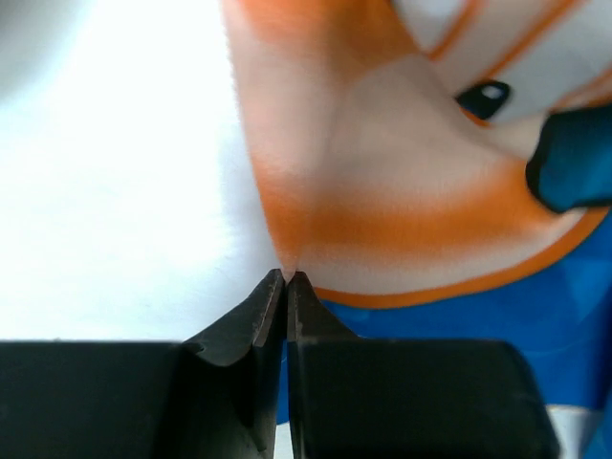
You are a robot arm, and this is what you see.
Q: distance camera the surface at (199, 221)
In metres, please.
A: 0.155
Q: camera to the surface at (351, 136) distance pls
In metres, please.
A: 0.140
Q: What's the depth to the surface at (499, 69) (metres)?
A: 0.129
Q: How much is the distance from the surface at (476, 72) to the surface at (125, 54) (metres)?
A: 0.124
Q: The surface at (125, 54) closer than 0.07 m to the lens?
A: No
